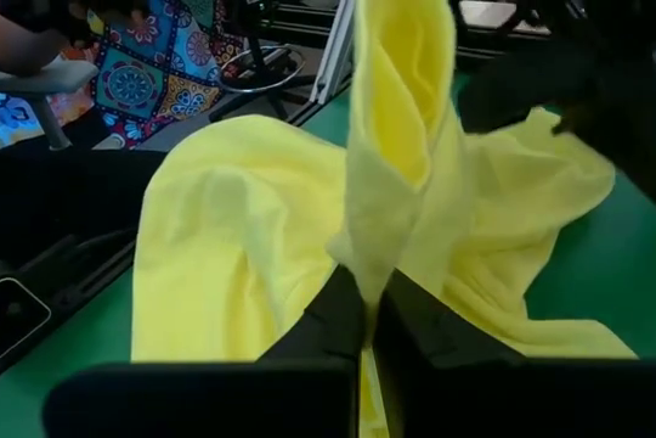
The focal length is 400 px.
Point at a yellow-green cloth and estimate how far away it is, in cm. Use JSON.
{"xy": [301, 194], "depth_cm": 24.3}
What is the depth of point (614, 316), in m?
0.206
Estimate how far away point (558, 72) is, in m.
0.154
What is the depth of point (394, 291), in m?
0.084
